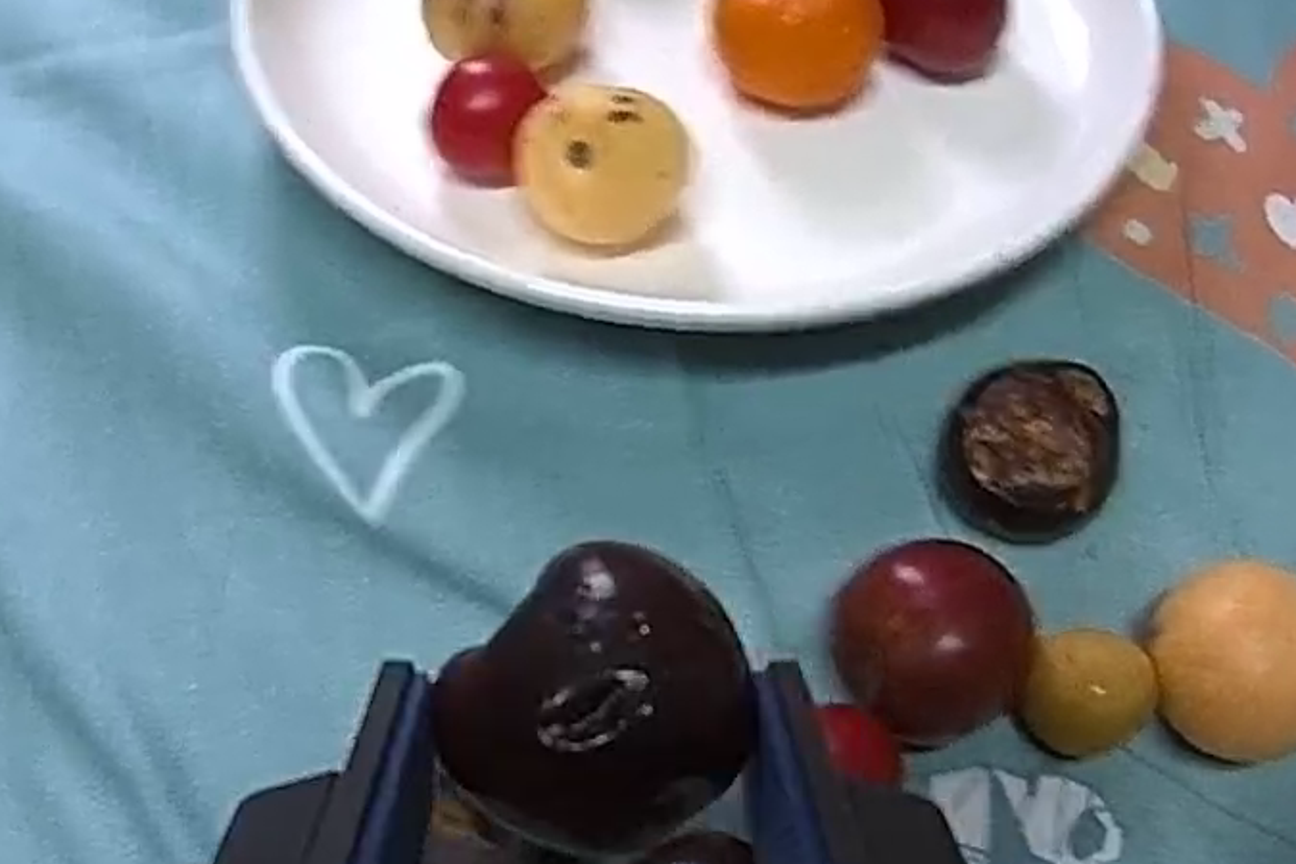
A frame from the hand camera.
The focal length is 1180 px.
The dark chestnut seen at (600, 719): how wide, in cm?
About 3.2 centimeters.
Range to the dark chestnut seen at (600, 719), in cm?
About 10.7 centimeters.
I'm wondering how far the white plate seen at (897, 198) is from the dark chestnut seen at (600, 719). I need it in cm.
About 21.1 centimeters.
